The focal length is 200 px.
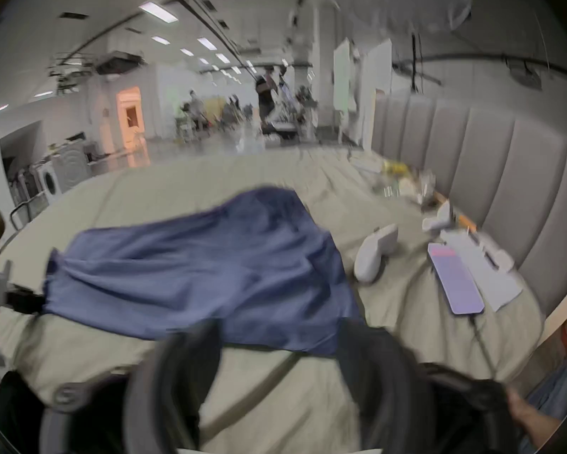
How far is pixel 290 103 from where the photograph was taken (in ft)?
11.73

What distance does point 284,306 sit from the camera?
23.2 centimetres

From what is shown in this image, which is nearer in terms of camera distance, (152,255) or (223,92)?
(152,255)

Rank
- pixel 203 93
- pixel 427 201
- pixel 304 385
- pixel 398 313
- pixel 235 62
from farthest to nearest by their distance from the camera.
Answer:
1. pixel 203 93
2. pixel 235 62
3. pixel 427 201
4. pixel 398 313
5. pixel 304 385

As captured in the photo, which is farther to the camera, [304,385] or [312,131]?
[312,131]

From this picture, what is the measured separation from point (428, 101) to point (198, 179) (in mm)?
867

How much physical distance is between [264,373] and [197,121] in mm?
6262

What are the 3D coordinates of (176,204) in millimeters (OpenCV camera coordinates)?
(-288, -62, 491)

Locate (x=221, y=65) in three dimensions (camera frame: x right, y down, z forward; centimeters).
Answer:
(-199.2, -533.3, 504.7)

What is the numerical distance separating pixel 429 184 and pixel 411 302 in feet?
1.32

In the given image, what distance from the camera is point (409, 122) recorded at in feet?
2.13

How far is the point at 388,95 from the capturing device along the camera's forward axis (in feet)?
2.46

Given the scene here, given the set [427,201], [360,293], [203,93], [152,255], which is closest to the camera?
[360,293]

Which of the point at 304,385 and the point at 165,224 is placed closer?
the point at 304,385

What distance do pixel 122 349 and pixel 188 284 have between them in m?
0.14

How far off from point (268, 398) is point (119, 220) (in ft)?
1.84

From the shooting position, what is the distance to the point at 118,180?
76.8cm

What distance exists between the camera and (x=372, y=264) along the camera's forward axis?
28.4cm

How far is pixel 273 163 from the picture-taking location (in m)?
0.72

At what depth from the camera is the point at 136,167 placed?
0.90 meters

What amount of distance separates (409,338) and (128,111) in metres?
8.56

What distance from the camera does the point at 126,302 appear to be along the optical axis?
0.24 m

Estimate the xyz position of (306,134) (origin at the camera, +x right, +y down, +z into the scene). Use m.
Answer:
(0.476, -1.880, 3.813)
